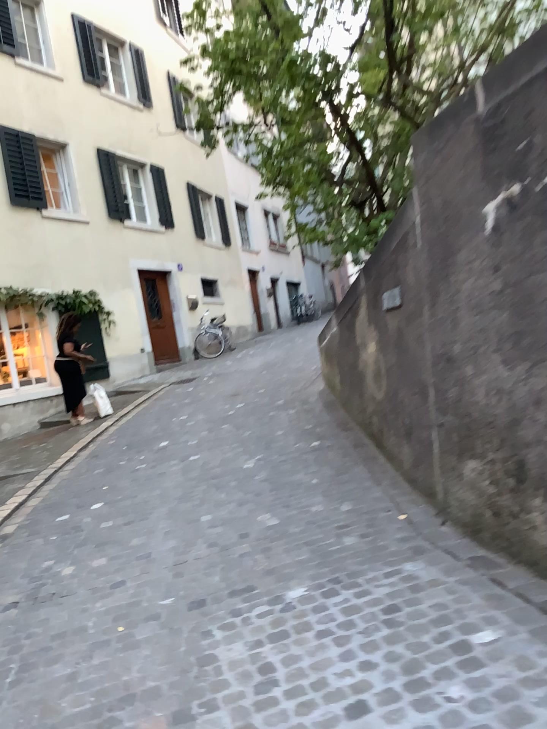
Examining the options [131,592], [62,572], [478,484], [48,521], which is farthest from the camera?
[48,521]

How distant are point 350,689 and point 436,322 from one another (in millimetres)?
1905

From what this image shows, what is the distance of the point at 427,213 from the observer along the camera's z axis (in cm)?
323

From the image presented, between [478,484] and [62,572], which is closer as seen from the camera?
[478,484]

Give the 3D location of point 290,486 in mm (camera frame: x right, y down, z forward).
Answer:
(135, 956, 4441)

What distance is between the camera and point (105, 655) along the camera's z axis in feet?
8.69

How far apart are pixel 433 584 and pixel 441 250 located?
1.63 m

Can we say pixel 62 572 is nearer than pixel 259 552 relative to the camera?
No

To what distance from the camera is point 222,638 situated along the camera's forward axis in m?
2.58

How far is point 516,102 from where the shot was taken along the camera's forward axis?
8.03 feet

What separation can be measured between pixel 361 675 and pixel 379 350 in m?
2.73

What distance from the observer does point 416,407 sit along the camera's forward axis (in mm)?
3713

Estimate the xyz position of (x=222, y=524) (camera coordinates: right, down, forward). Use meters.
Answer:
(-0.33, 1.10, 3.97)

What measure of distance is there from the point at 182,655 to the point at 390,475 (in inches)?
85.6

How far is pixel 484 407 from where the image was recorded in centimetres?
286

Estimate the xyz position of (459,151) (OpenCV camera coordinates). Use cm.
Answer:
(89, -98, 288)

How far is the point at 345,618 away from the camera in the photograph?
100.0 inches

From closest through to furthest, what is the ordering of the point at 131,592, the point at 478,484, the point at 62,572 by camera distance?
1. the point at 478,484
2. the point at 131,592
3. the point at 62,572

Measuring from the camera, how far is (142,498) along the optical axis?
4887 millimetres

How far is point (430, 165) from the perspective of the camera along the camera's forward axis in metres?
3.15

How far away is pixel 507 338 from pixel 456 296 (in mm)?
464

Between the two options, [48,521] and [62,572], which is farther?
[48,521]

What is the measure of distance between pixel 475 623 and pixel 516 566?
1.47 feet
